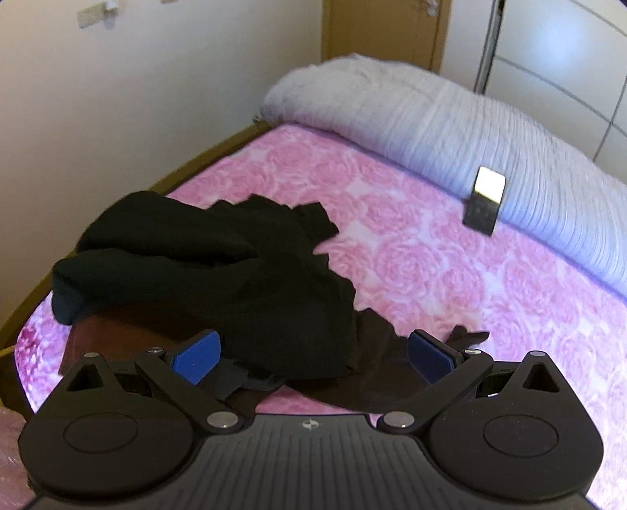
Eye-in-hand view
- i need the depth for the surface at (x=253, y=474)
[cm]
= 4.0
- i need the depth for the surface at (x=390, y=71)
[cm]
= 81.4
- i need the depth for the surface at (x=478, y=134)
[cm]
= 64.2
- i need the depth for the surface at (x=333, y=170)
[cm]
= 68.5
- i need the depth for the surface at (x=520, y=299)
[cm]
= 48.1
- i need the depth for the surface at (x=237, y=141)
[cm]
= 173.2
